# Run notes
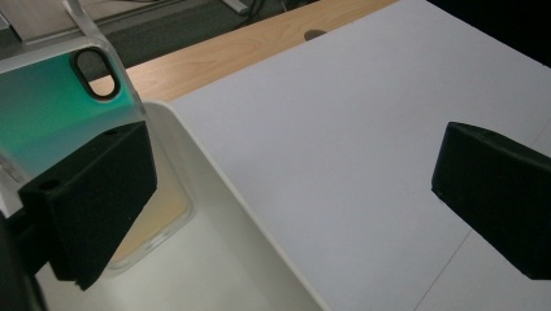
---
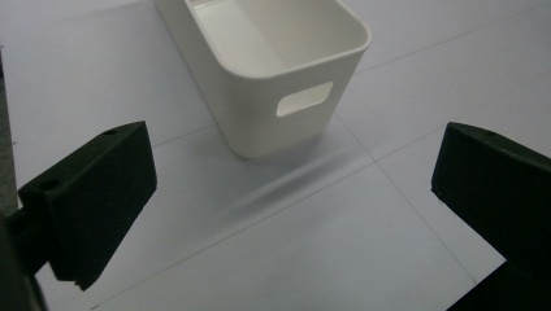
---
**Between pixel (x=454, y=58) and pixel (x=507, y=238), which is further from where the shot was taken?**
pixel (x=454, y=58)

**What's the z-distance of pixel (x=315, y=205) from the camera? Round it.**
21cm

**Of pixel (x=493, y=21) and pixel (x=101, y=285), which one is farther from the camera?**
pixel (x=493, y=21)

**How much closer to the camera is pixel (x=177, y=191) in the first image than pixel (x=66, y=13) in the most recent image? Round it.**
8cm

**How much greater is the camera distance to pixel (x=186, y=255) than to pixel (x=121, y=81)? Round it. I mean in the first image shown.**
5cm

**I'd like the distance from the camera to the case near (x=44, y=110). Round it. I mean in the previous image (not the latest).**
15cm

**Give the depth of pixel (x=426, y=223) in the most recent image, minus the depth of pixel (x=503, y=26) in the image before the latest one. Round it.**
-36cm

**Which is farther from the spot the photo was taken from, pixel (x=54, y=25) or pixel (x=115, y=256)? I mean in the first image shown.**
pixel (x=54, y=25)

